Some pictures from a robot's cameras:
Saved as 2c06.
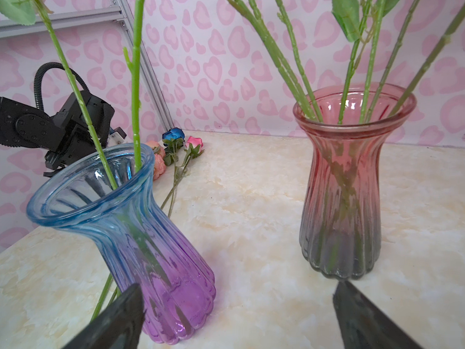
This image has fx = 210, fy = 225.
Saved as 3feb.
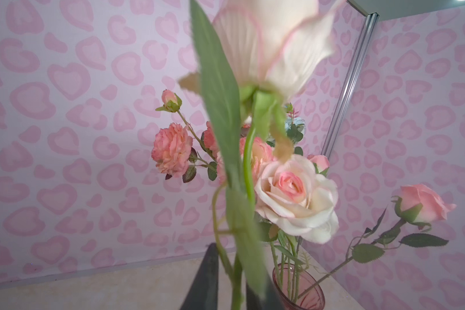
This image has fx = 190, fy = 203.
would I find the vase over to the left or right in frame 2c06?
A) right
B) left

B

